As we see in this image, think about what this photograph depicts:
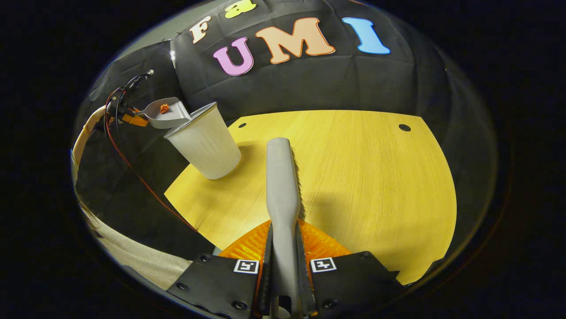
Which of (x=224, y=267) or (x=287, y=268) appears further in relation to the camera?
(x=287, y=268)

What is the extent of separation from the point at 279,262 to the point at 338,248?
0.045 metres

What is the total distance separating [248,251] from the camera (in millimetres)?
88

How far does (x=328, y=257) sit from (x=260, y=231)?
0.206 feet

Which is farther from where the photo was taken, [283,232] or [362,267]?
[283,232]

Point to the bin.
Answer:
(205,141)

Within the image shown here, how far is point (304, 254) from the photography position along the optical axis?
3.25 inches

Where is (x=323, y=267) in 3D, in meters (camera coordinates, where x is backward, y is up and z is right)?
(-0.061, -0.058, 0.024)

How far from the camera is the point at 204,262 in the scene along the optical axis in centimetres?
6.2

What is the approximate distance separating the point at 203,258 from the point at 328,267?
0.074 meters

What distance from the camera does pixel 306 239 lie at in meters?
0.104

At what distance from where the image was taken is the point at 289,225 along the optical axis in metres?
0.114

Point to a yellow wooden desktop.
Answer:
(353, 177)

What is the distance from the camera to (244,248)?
0.091 meters

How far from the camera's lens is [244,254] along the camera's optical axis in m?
0.084

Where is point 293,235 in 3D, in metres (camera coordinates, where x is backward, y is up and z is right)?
(-0.109, -0.057, 0.012)

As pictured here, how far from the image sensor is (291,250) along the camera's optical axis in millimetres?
96

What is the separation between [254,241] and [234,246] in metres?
0.017

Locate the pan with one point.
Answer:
(166, 113)
